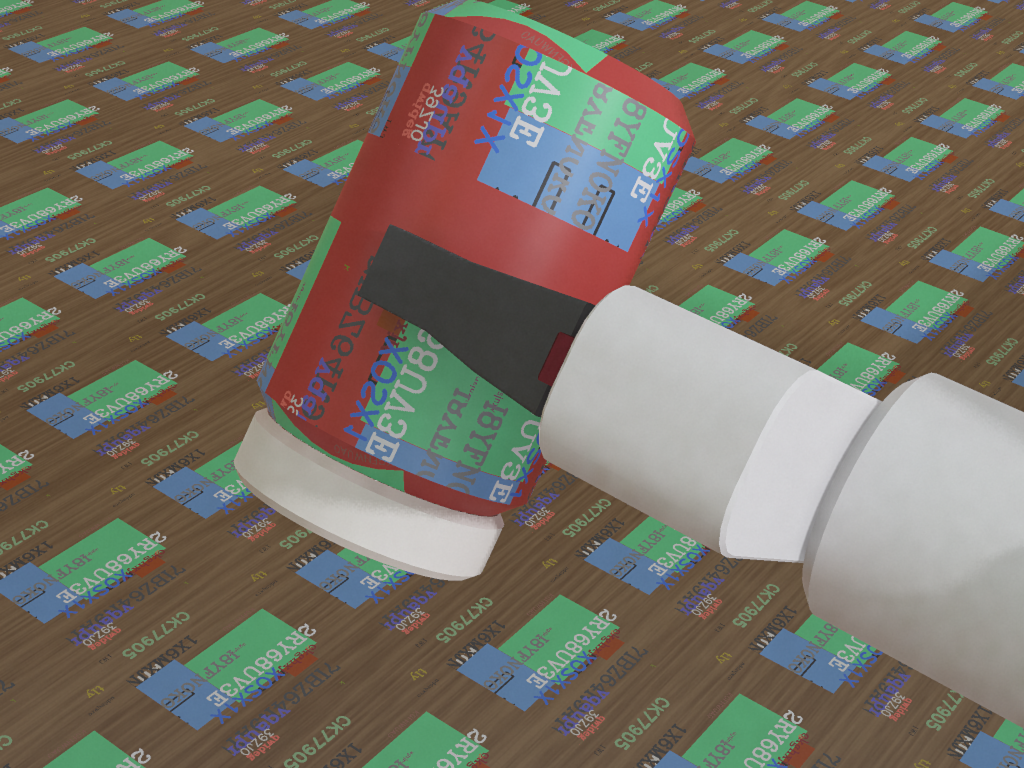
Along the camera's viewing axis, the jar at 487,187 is 0.303 m out.
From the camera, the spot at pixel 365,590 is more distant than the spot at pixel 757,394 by 1.135 m.
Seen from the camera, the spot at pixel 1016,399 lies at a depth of 1.678 m.
